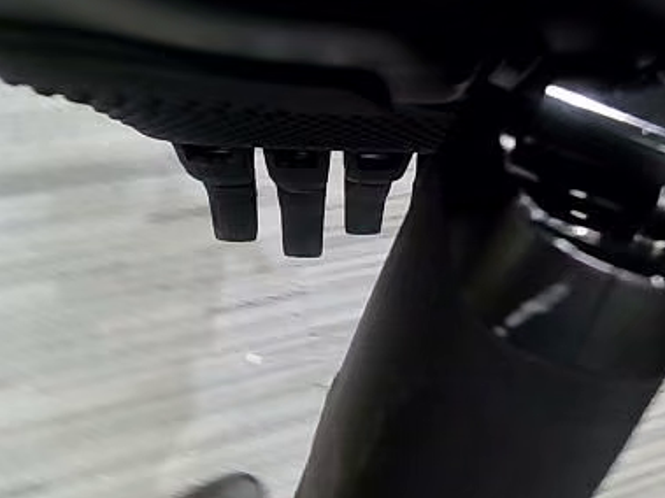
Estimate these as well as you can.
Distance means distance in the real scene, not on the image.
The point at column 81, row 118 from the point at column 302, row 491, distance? About 65.5 cm
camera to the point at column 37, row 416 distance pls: About 54.3 cm
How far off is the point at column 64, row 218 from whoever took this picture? About 60.6 cm
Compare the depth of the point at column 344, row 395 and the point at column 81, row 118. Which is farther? The point at column 81, row 118
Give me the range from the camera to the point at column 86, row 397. About 55.4 cm
